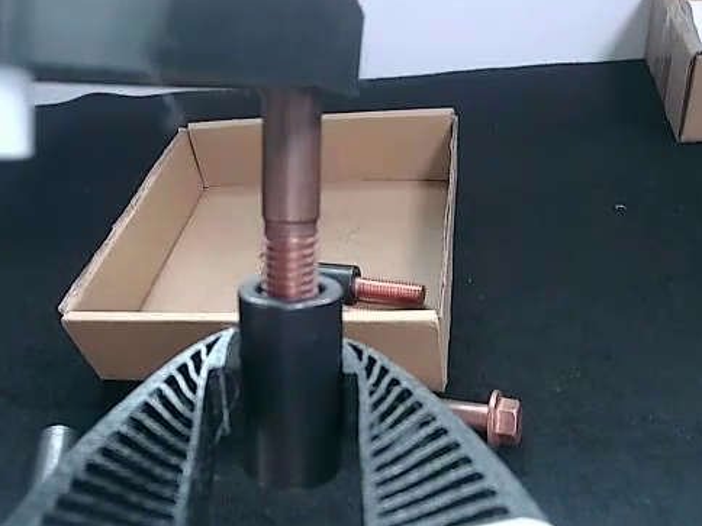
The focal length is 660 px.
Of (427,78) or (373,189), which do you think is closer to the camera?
(373,189)

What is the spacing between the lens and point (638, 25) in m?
0.436

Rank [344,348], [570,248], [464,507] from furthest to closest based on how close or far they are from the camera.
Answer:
1. [570,248]
2. [344,348]
3. [464,507]

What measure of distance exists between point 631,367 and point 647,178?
132 millimetres

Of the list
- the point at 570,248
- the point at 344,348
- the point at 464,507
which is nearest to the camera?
the point at 464,507

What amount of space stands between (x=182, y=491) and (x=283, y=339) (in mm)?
32

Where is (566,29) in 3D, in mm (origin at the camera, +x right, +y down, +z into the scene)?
(142, -155, 444)

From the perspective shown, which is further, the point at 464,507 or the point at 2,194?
the point at 2,194

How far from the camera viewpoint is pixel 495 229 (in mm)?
348

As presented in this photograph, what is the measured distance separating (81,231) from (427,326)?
0.273m

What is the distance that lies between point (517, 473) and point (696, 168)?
0.209m

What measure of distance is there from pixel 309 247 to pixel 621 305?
0.218m

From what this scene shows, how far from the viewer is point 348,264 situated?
1.117 ft

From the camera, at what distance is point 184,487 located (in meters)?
0.089

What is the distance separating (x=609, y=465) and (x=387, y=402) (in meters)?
0.159

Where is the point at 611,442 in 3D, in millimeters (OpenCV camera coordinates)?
(92, 64, 244)

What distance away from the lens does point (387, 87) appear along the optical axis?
495 millimetres

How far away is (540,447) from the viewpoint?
24.7 cm

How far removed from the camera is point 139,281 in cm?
33.1

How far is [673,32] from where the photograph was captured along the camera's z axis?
1.240 ft

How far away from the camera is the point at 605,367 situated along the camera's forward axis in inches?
10.62

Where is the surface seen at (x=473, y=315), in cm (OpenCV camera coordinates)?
(5.5, 2.4, 30.4)

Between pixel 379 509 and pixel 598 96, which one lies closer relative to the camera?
pixel 379 509
